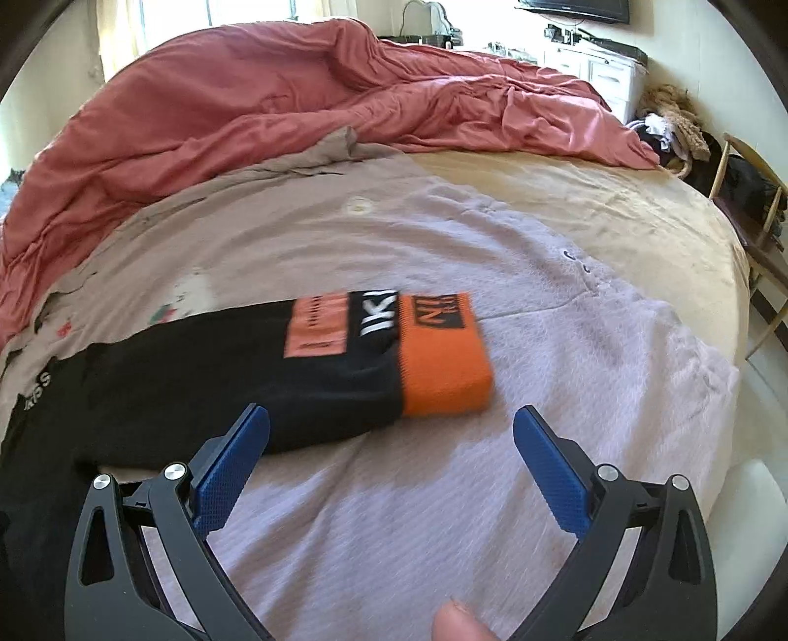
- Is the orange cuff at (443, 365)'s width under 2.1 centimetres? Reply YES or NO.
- NO
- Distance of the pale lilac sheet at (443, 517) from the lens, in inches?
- 4.7 inches
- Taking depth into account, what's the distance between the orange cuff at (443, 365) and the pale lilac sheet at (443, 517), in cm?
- 7.9 centimetres
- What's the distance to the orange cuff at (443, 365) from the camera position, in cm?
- 15.9 centimetres
